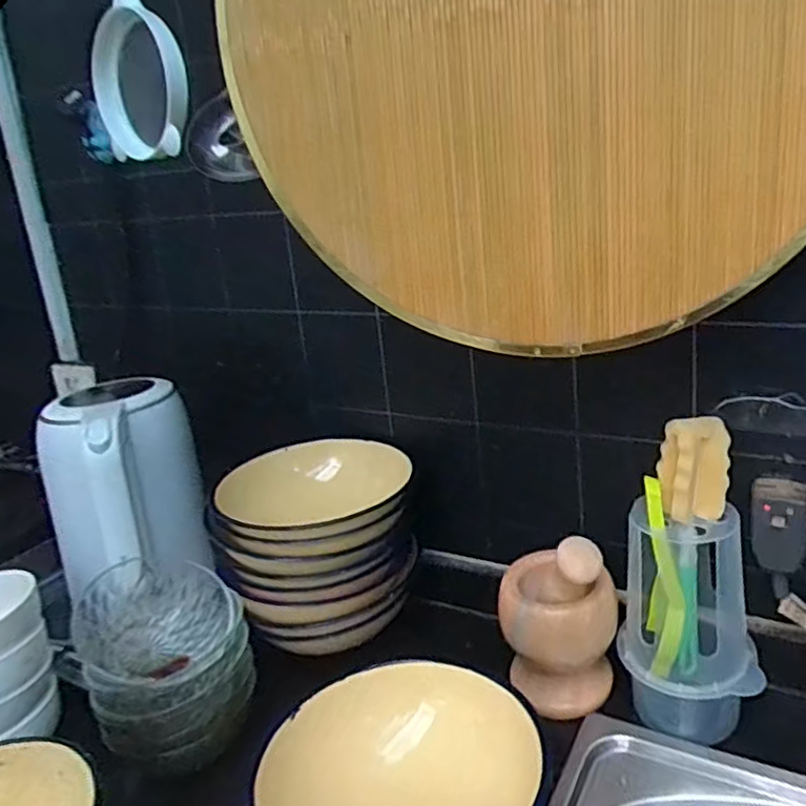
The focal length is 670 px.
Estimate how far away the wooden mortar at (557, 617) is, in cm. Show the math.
Endpoints: (566, 536), (566, 721)
True size ≈ 16.6 cm
Apparent size = 721 - 536 = 185 px
Depth = focal length * true size / apparent size = 670 * 16.6 / 185 = 60.1 cm
